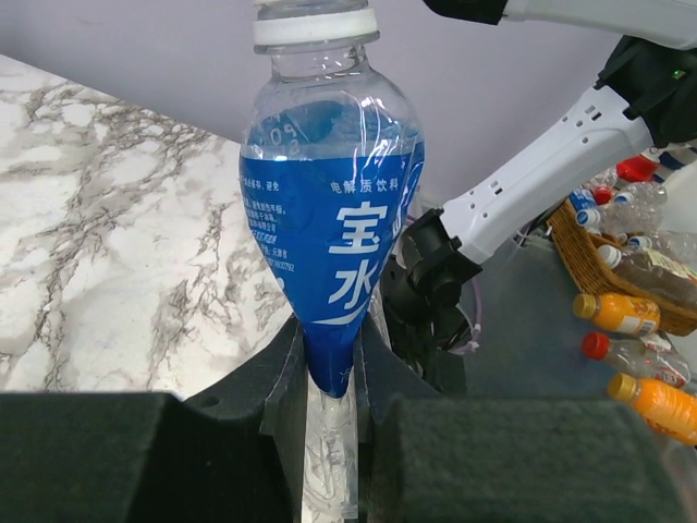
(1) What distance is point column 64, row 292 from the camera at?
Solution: 41.3 centimetres.
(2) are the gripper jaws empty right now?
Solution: No, they're holding something.
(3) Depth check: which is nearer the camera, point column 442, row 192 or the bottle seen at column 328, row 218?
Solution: The bottle seen at column 328, row 218.
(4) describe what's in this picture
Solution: A black gripper squeezes a clear plastic bottle with a blue label beside a marble-patterned surface, with another robot arm and a basket of bottles to the right.
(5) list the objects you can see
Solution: A gripper, a blue-labelled plastic bottle, a white and black robot arm, a marble-patterned surface, a wicker basket and several other bottles.
